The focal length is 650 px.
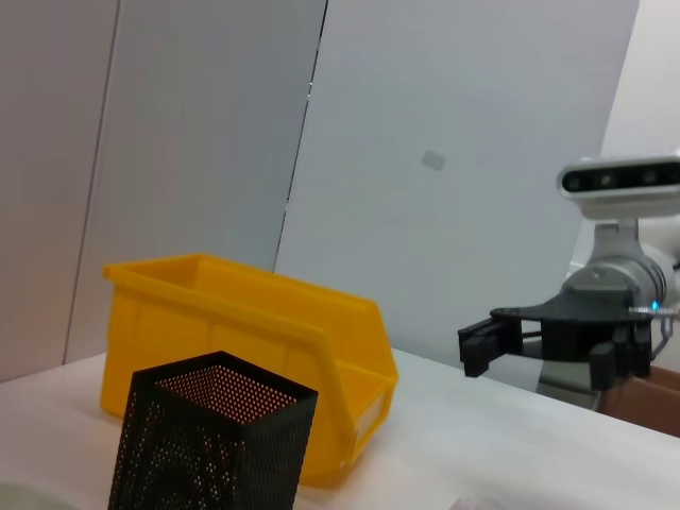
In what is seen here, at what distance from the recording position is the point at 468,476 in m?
0.549

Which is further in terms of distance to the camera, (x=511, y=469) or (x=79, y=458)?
(x=511, y=469)

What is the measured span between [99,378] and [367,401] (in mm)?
254

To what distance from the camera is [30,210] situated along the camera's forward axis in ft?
1.703

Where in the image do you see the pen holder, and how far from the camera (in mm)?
[207, 440], 304 mm

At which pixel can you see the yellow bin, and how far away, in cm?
(256, 340), 46.0 cm

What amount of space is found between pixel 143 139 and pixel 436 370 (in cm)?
45.7

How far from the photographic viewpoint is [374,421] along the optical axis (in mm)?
527

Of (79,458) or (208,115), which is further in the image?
(208,115)

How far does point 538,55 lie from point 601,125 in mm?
120

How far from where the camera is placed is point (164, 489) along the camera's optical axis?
0.317 m

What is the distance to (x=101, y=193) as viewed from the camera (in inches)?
23.08

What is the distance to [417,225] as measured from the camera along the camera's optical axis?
0.899 meters

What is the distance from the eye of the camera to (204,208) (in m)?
0.745

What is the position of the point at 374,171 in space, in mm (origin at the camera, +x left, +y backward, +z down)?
(-58, -906, -122)

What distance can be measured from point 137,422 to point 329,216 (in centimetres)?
63.0

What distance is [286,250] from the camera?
954 millimetres

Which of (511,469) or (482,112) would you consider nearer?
(511,469)

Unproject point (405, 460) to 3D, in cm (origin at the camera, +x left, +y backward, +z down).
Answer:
(-6.2, -55.5, 17.3)
